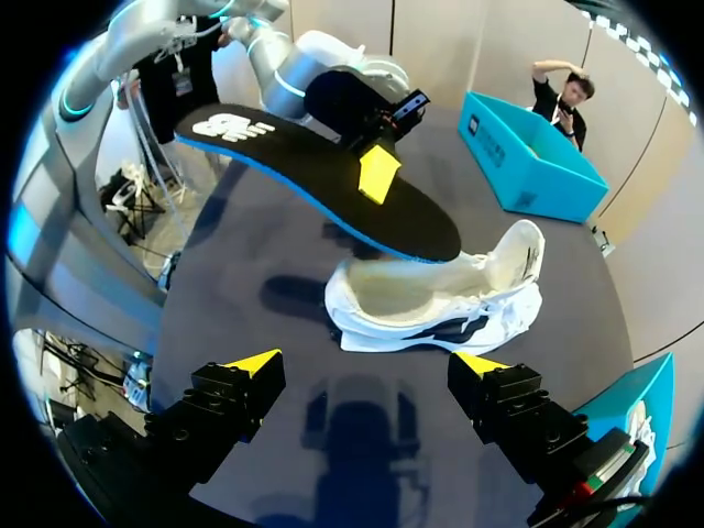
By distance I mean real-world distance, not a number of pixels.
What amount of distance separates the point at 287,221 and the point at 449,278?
0.281 m

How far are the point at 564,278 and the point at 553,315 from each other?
0.317 feet

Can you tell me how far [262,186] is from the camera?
43.0 cm

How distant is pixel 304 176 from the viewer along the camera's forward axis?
0.407 feet

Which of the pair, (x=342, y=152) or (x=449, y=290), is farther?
(x=449, y=290)

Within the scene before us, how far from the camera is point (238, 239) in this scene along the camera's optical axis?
14.14 inches

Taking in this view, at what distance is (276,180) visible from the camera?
17.22 inches

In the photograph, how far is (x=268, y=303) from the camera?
0.303m

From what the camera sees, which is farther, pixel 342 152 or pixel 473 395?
pixel 342 152

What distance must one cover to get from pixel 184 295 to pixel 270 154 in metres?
0.334

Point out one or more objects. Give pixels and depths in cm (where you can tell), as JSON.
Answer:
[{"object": "insole", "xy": [320, 182], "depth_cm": 13.1}, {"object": "shoe", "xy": [440, 303]}]

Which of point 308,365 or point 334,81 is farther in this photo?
point 308,365

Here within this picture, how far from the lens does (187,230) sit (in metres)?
1.338

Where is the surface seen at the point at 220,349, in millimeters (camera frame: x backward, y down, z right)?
(-264, 111, -206)

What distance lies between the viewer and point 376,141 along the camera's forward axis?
0.534 feet

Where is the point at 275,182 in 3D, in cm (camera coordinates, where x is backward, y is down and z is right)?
(-43.6, -18.6, -19.4)

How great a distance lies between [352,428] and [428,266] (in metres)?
0.206

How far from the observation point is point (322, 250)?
0.349 metres
